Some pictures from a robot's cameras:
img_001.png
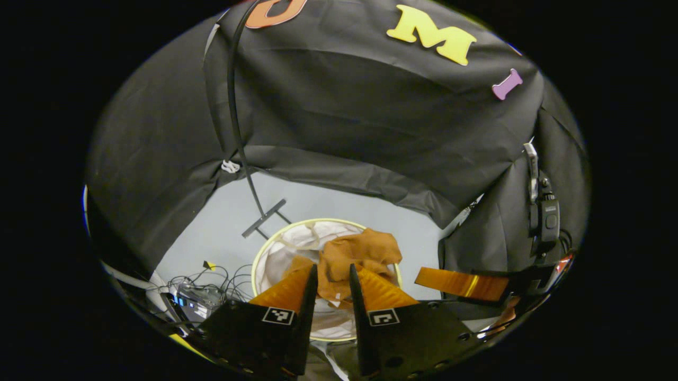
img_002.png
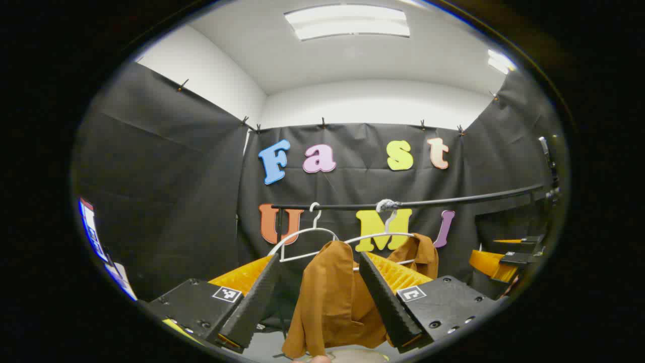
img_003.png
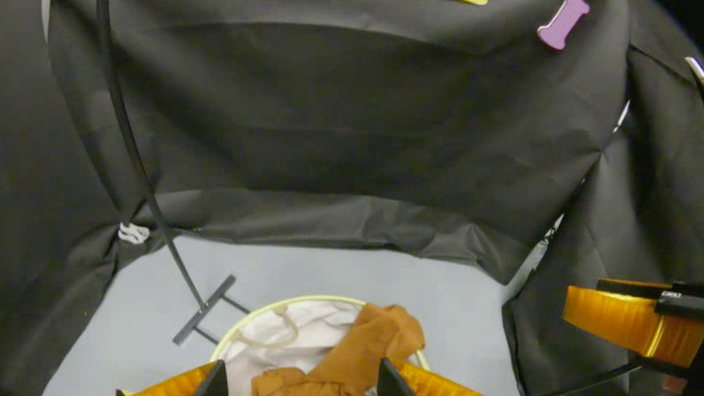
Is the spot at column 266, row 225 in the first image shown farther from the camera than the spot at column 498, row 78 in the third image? yes
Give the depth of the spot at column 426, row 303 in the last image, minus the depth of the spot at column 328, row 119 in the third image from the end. 30.4 centimeters
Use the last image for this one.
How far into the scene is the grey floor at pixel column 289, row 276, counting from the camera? 93.4 centimeters
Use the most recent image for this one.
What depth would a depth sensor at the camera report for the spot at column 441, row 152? 83.0 centimeters
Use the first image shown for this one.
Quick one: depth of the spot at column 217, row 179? 79.9 centimeters
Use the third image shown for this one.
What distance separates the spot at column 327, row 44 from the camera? 57.8 centimeters
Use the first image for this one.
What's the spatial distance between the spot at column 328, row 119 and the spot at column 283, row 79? 27.7 centimeters
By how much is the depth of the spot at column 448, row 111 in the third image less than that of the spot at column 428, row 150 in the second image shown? 12.1 centimeters
